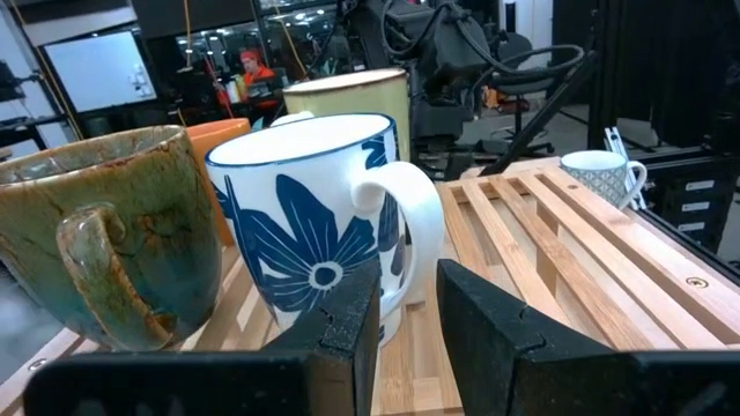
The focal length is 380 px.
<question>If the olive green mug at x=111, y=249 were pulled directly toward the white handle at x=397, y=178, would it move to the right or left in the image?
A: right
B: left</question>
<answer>A</answer>
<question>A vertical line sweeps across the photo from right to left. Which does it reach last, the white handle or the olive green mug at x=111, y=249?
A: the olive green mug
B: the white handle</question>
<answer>A</answer>
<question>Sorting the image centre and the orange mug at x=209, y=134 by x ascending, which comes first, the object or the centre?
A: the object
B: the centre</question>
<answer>A</answer>
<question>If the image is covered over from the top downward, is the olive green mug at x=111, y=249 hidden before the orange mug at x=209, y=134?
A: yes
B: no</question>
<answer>B</answer>
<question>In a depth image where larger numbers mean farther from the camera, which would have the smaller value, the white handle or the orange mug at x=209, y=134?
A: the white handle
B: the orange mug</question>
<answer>A</answer>
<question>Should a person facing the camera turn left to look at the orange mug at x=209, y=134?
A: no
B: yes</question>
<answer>A</answer>
